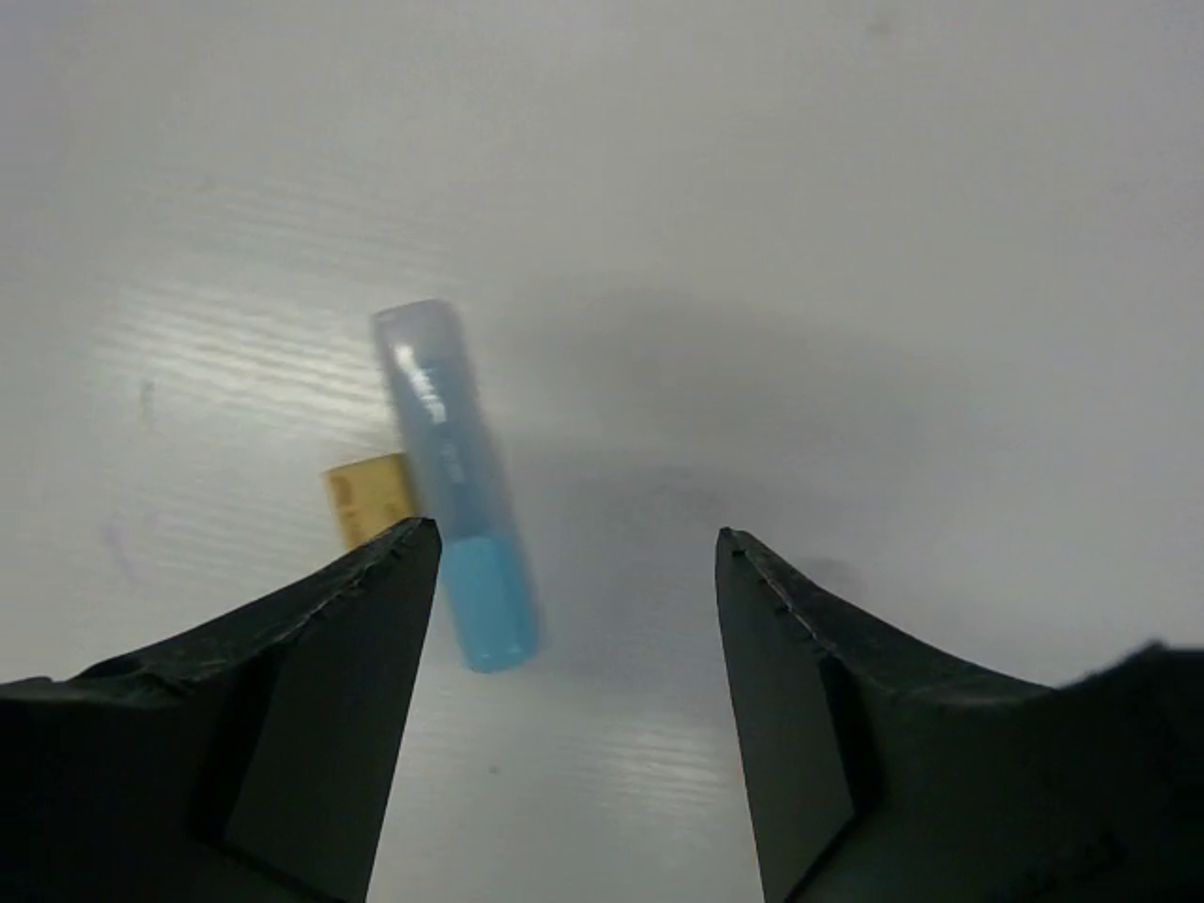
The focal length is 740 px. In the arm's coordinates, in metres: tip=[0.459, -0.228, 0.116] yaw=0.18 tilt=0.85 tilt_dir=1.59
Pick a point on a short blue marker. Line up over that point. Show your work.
Short blue marker: at (456, 486)
Spot straight below the gripper: (532, 495)
Gap right in the image ≈ -0.025 m
Gap up in the image ≈ 0.004 m
Image right, in the arm's axes = (cos(yaw), sin(yaw)) = (cos(0.18), sin(0.18)) = (0.984, 0.179)
Image up, in the arm's axes = (-sin(yaw), cos(yaw)) = (-0.179, 0.984)
Move = gap right × image right + gap up × image up = -0.025 × (0.984, 0.179) + 0.004 × (-0.179, 0.984) = (-0.025, -0.001) m
New position = tip + move = (0.459, -0.228) + (-0.025, -0.001) = (0.434, -0.229) m
Distance to move = √((-0.025)² + (-0.001)²) = 0.025 m
Lined up before moving (within 0.02 m)? 0.025 ≥ 0.02, so no
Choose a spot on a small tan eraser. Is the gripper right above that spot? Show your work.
Small tan eraser: at (367, 493)
Spot straight below the gripper: (532, 495)
Gap right in the image ≈ -0.050 m
Gap up in the image ≈ 0.002 m
Image right, in the arm's axes = (cos(yaw), sin(yaw)) = (cos(0.18), sin(0.18)) = (0.984, 0.179)
Image up, in the arm's axes = (-sin(yaw), cos(yaw)) = (-0.179, 0.984)
Move = gap right × image right + gap up × image up = -0.050 × (0.984, 0.179) + 0.002 × (-0.179, 0.984) = (-0.050, -0.007) m
New position = tip + move = (0.459, -0.228) + (-0.050, -0.007) = (0.409, -0.235) m
Distance to move = √((-0.050)² + (-0.007)²) = 0.050 m
Lined up (within 0.02 m)? 0.050 ≥ 0.02, so no
